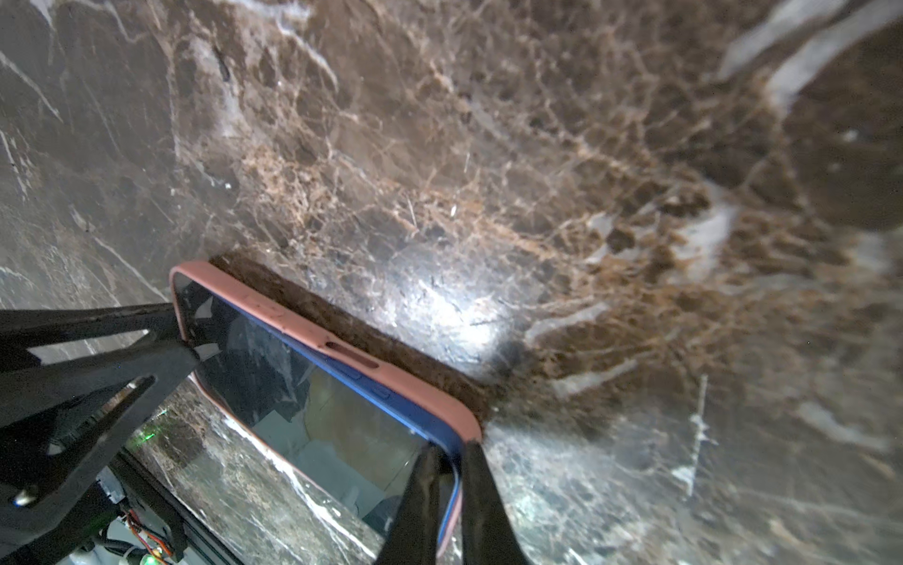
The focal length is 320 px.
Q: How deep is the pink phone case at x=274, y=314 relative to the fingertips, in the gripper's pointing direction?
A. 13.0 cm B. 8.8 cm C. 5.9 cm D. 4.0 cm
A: D
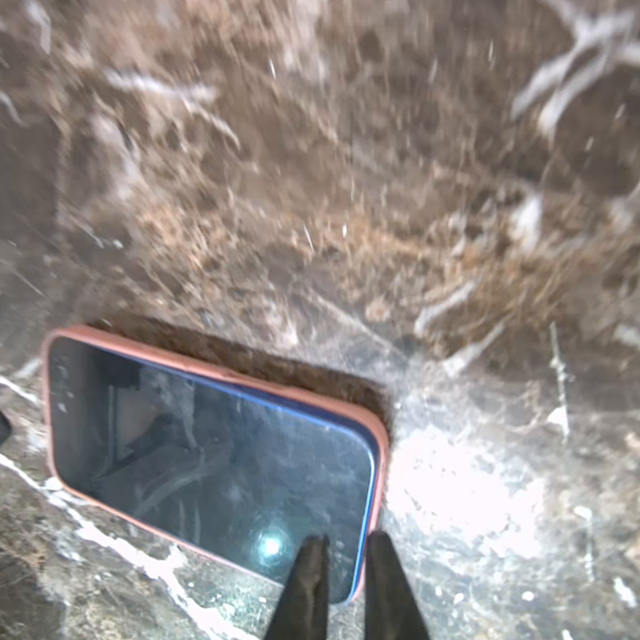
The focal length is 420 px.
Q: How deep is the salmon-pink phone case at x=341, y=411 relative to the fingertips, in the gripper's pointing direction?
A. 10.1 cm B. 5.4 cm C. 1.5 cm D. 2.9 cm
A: B
